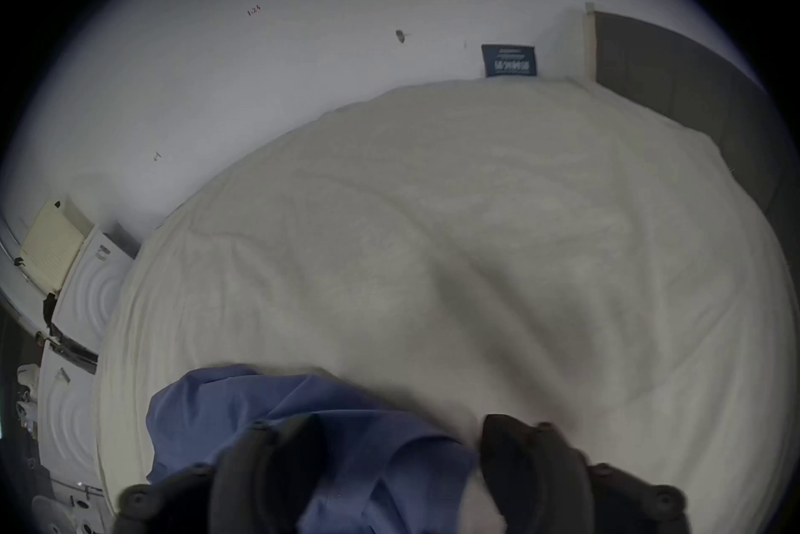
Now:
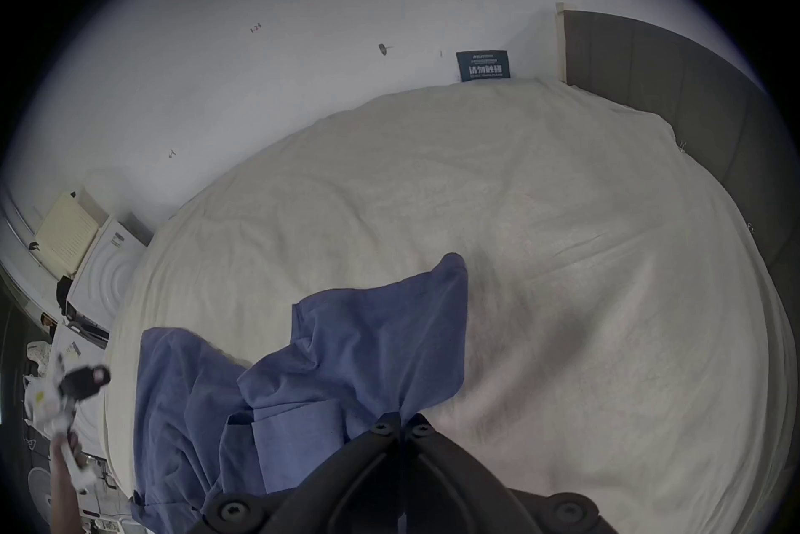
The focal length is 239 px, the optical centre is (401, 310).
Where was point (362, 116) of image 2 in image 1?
[386, 104]
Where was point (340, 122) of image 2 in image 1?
[357, 112]
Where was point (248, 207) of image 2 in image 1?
[242, 220]
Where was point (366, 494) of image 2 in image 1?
on the gripper
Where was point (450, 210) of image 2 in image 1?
[594, 257]
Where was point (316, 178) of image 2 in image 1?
[342, 180]
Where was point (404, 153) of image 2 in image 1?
[476, 150]
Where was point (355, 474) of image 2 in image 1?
on the gripper
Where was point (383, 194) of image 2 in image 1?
[473, 213]
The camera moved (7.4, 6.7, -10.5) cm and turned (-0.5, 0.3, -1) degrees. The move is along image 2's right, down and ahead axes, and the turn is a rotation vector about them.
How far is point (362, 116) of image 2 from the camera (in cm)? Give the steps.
In image 1: (386, 104)
Lens distortion: too large to triangulate
Estimated depth ≈ 48.1 cm
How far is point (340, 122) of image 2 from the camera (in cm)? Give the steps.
In image 1: (357, 112)
Lens distortion: too large to triangulate
Estimated depth ≈ 50.6 cm
